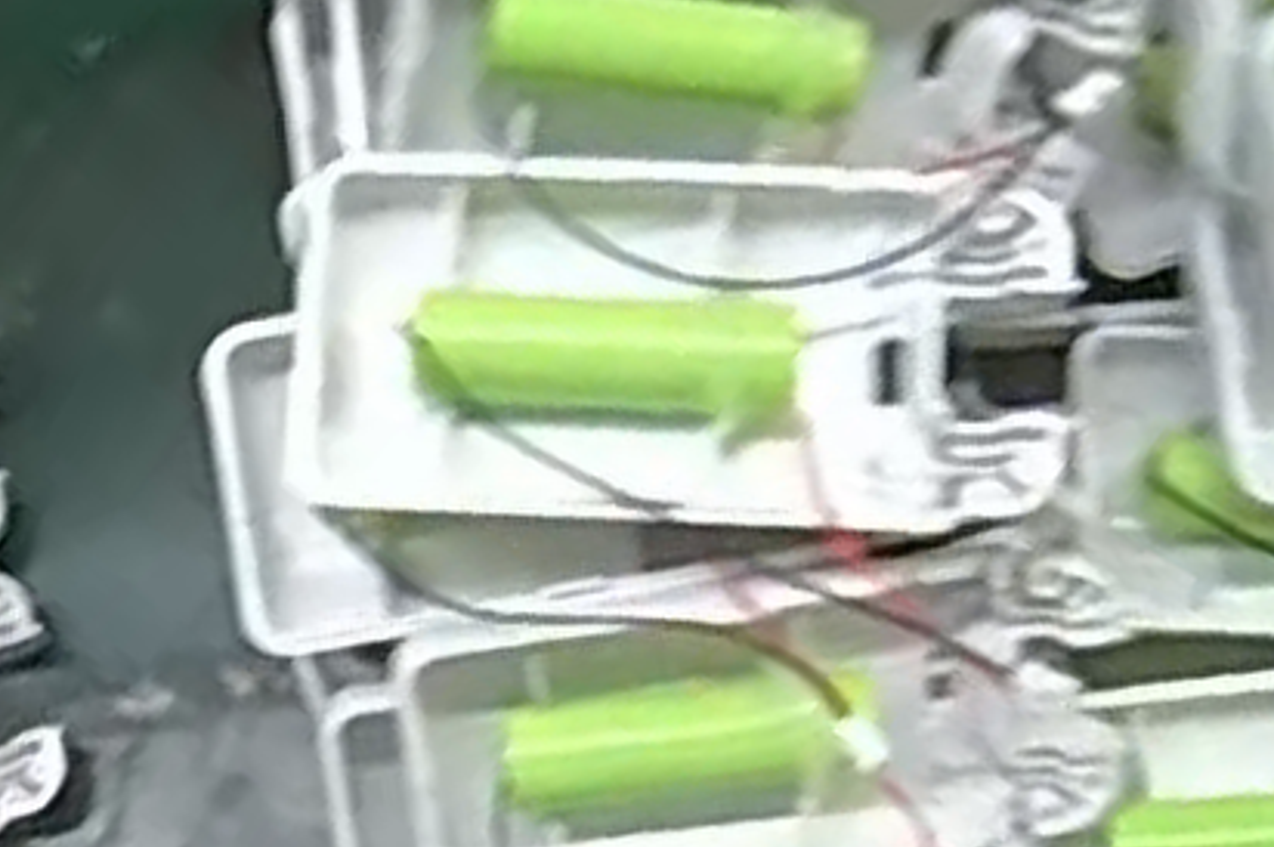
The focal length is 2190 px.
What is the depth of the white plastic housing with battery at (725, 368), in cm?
27.5
